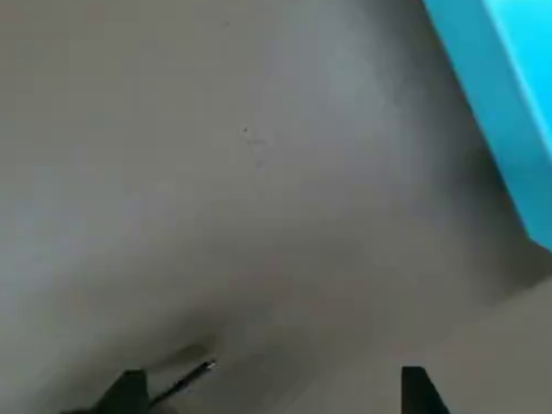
From where this photo was taken, how far away is the surface at column 541, row 392?
=> 33.8 centimetres
The surface at column 510, row 77 and the surface at column 414, row 296: which one is nearer to the camera?
=> the surface at column 510, row 77
Taking 14 centimetres as the threshold, is the surface at column 308, row 215 beyond it from the camera? Reply YES or NO.
=> YES
depth from camera for the surface at column 116, row 28
=> 33.6 centimetres
For the log: distance between the surface at column 541, row 392 and the surface at column 549, row 329?
=> 5.4 centimetres
